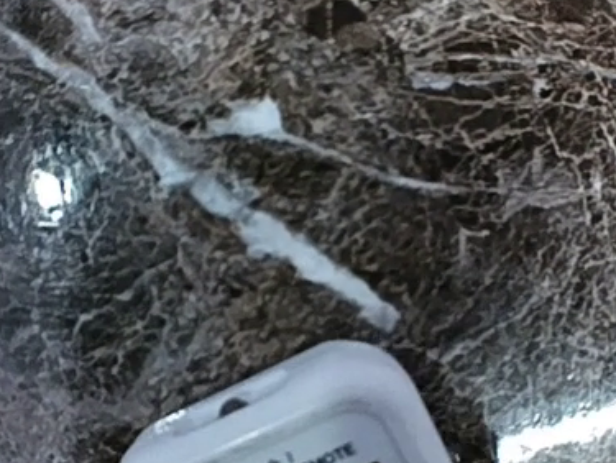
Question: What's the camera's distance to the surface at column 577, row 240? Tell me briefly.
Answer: Around 9.8 cm.

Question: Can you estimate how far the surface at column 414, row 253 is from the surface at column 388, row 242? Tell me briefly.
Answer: About 0.5 cm apart.

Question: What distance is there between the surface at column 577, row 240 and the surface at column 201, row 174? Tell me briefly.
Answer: 6.9 cm

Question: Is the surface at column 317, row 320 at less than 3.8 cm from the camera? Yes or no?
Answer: No

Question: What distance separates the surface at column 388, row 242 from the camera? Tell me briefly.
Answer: I'd estimate 9.4 cm.

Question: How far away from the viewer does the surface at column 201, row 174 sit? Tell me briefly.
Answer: I'd say 9.0 cm.

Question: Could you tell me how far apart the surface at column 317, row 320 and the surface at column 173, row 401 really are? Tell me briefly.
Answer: Looks like 2.9 cm.

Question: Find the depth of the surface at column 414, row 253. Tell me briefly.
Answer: Maybe 9.5 cm.

